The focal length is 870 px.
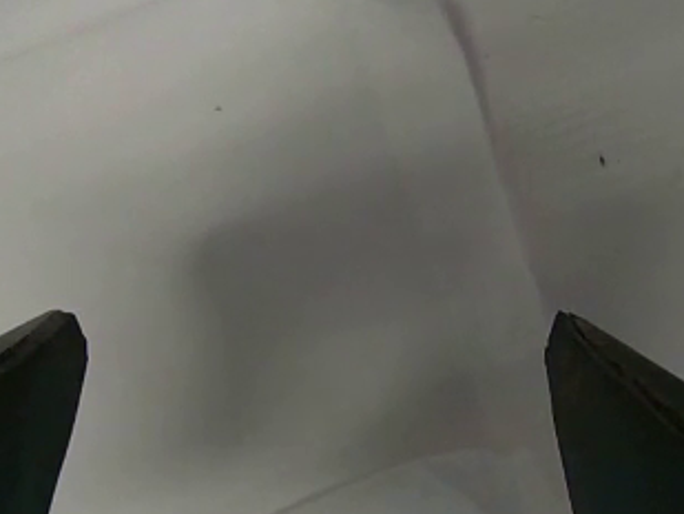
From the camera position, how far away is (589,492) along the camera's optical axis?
128 millimetres

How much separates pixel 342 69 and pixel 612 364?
0.282 ft

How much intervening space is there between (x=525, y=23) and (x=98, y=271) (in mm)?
105

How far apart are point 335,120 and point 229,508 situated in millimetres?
98

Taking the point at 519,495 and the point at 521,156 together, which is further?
the point at 519,495

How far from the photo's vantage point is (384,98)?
0.18 metres

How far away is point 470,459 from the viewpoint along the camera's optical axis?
205 millimetres

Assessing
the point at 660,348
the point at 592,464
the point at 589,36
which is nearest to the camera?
the point at 592,464

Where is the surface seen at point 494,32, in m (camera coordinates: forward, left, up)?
(0.172, -0.031, 0.045)

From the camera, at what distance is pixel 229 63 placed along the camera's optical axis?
176 mm

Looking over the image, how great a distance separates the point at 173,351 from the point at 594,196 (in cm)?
9.9

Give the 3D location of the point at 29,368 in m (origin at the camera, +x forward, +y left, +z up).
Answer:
(0.126, 0.045, -0.016)

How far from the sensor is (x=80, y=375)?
0.15 metres

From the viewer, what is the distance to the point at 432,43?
0.17 metres

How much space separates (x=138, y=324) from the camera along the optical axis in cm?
19.6

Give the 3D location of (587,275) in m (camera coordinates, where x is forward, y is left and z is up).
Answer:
(0.189, -0.054, -0.004)

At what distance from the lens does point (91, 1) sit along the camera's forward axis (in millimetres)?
173

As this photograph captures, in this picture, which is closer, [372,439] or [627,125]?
[627,125]

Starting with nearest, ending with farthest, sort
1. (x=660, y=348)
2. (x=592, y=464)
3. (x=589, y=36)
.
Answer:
(x=592, y=464) → (x=589, y=36) → (x=660, y=348)

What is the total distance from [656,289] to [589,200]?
1.01 inches

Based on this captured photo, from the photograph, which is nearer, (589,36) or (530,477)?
(589,36)

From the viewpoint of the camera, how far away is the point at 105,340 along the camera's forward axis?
0.20m

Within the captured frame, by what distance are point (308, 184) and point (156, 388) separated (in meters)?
0.06
